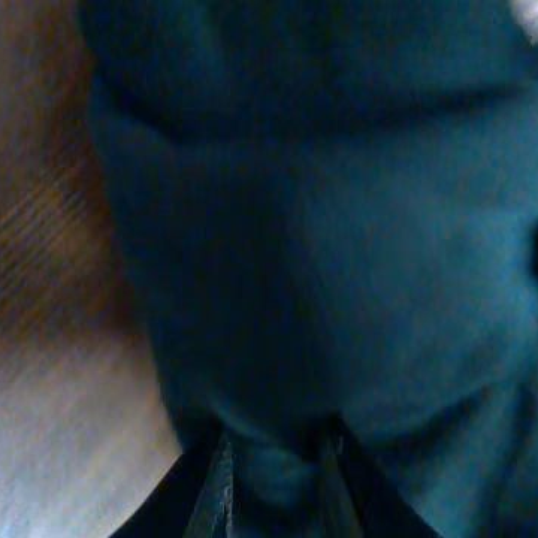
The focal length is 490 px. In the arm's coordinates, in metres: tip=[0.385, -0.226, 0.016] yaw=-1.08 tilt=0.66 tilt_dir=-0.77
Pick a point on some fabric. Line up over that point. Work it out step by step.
Fabric: at (353, 144)
Where the gripper would land: (259, 428)
Gap right in the picture ~ 0.018 m
Gap up in the picture ~ 0.056 m
Picture right, in the arm's axes = (cos(yaw), sin(yaw)) = (cos(-1.08), sin(-1.08)) = (0.471, -0.882)
Picture up, in the arm's axes = (-sin(yaw), cos(yaw)) = (0.882, 0.471)
Move = gap right * picture right + gap up * picture up = 0.018 * (0.471, -0.882) + 0.056 * (0.882, 0.471) = (0.058, 0.011) m
Goal = tip + move = (0.385, -0.226) + (0.058, 0.011) = (0.443, -0.215) m
Distance to move = sqrt(0.058**2 + 0.011**2) = 0.059 m
Lined up already (within 0.02 m)? 0.059 >= 0.02, so no
